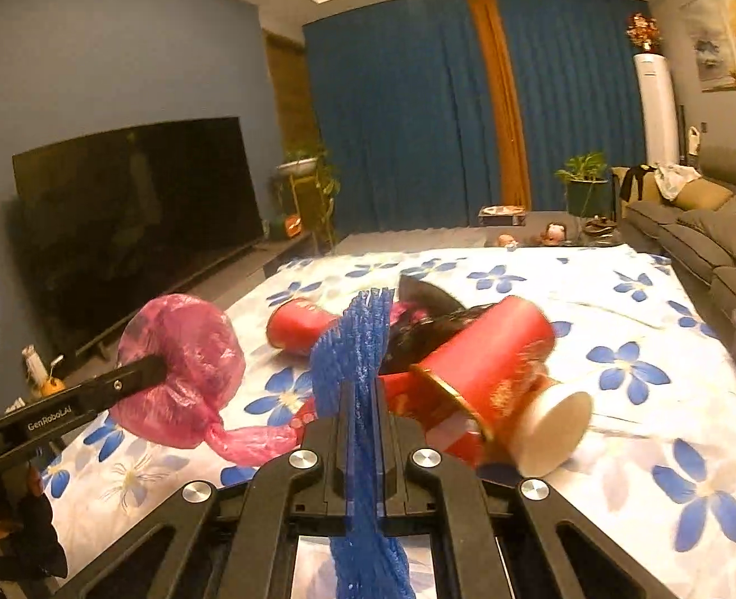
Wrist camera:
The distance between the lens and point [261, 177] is 2.35 m.
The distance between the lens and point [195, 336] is 0.20 m.
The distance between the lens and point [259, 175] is 2.33 m.
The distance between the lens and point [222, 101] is 1.90 m.
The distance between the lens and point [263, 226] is 2.18 m.
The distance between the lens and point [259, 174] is 2.33 m.
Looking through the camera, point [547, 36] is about 2.18 m away.
